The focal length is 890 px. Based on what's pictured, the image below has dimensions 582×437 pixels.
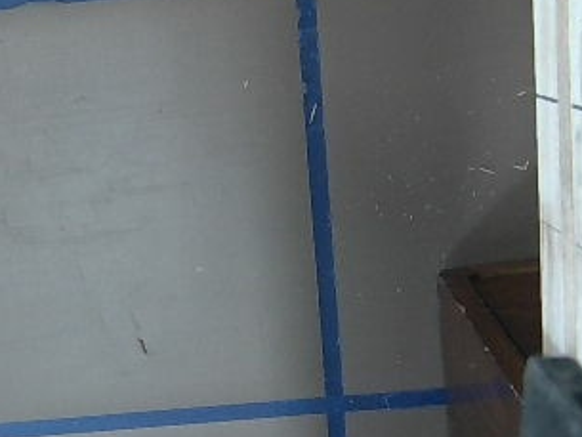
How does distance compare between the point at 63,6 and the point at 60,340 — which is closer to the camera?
the point at 63,6

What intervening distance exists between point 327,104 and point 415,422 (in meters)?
0.187

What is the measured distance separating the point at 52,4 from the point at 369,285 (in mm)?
221

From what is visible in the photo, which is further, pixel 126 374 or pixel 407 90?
pixel 126 374

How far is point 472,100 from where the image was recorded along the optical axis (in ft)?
1.515

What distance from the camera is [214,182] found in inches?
18.32

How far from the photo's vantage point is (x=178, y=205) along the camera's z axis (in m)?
0.467

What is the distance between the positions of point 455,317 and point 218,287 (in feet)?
0.402

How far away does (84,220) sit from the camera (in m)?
0.467

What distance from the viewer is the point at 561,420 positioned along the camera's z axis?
0.438 ft

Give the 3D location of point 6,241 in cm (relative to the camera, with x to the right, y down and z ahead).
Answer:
(-15.2, 1.3, 46.7)

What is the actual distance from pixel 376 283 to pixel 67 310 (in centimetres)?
16.7

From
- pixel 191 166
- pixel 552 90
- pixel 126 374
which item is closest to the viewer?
pixel 552 90

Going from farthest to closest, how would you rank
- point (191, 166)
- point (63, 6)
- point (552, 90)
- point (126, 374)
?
point (126, 374) → point (191, 166) → point (63, 6) → point (552, 90)

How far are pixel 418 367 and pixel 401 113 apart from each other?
0.464 feet

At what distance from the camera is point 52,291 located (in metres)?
0.477

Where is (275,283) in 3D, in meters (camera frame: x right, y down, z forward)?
(-0.009, 0.035, 0.484)

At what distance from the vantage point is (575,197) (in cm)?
32.2

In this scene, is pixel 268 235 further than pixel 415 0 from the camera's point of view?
Yes

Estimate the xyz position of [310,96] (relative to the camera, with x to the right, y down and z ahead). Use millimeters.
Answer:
(10, -62, 455)

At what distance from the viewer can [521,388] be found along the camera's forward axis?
1.218 feet

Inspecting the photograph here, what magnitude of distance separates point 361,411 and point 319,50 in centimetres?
20.2

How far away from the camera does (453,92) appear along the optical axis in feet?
1.509
